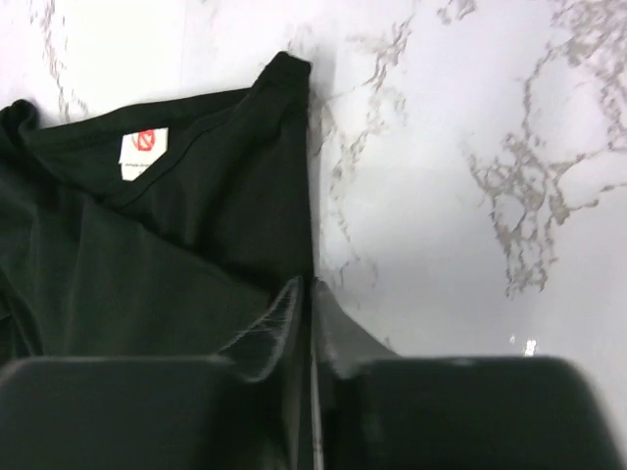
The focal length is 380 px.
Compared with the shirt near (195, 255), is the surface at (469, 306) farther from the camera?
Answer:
no
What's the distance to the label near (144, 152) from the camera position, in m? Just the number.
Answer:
0.186
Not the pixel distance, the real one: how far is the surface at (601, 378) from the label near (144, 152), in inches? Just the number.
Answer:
8.0
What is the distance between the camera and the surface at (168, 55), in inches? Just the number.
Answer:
7.1
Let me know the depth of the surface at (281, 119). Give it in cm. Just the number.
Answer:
15.4
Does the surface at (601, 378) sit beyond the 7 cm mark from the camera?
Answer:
yes
